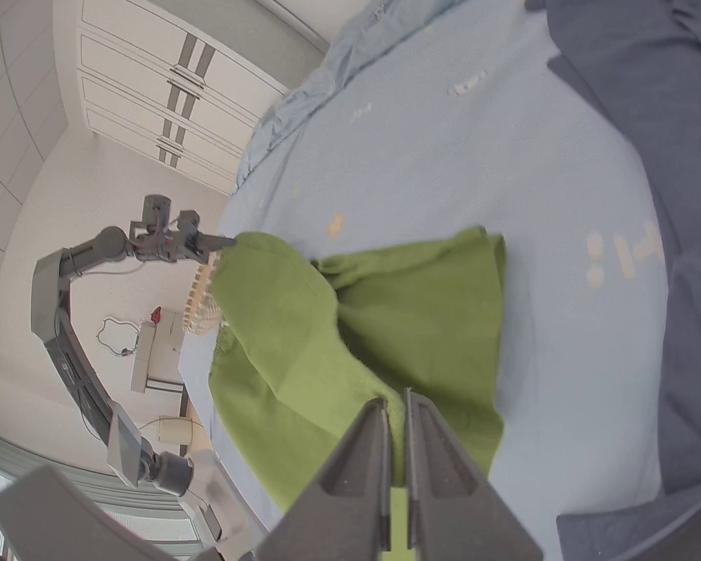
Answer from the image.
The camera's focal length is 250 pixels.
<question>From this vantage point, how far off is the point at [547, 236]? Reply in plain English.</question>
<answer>The camera is separated from the point at [547, 236] by 12.9 cm.</answer>
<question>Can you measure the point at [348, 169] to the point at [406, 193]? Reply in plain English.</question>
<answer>Taking depth into account, the point at [348, 169] and the point at [406, 193] are 15.1 cm apart.</answer>
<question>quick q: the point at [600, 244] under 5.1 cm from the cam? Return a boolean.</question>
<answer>False</answer>
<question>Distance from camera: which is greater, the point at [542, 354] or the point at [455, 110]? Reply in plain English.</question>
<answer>Between the point at [542, 354] and the point at [455, 110], the one lying at greater depth is the point at [455, 110].</answer>
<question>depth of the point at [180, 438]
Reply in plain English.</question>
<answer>The distance between the lens and the point at [180, 438] is 243.1 cm.</answer>
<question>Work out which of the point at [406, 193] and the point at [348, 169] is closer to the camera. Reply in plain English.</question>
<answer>Comparing how far the point at [406, 193] and the point at [348, 169] are from the camera, the nearer is the point at [406, 193].</answer>
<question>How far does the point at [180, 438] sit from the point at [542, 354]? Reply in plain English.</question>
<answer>Straight-line distance, the point at [542, 354] to the point at [180, 438]: 361.6 cm.</answer>
